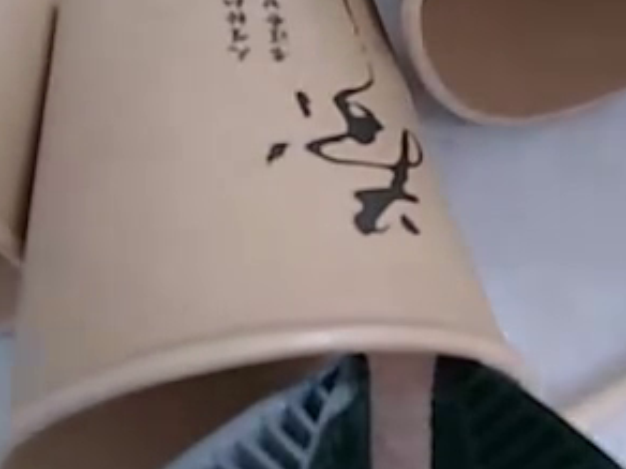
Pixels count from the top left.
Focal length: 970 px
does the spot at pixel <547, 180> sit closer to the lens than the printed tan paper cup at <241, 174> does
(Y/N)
N
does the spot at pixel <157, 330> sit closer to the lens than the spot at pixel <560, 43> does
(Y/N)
Y
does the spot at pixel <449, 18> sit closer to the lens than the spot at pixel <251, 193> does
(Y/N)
N
